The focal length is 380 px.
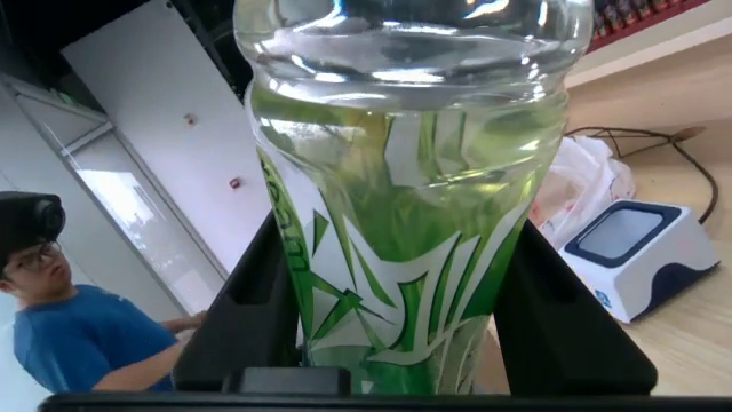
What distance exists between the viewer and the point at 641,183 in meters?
0.57

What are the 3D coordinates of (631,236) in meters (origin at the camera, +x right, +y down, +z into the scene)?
(0.275, 0.029, 0.382)

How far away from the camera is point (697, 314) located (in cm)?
33.9

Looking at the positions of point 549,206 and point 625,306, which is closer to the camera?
point 625,306

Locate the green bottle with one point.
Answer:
(399, 229)

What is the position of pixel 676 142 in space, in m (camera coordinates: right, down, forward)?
(0.513, -0.107, 0.610)

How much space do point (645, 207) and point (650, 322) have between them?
0.12 metres

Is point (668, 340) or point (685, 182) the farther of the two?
point (685, 182)

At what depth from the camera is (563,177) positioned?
66.9 centimetres

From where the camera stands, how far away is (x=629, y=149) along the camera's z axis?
0.68 m

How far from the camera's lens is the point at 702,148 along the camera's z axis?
21.88 inches

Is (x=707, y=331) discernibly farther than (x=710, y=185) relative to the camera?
No

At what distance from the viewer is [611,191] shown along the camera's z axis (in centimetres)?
51.6

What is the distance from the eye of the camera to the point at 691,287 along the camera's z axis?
0.36 meters

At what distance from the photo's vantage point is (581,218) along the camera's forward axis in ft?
1.67

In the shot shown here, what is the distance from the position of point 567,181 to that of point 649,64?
249 millimetres

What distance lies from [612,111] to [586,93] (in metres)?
0.07

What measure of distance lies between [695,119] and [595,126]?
0.734 feet
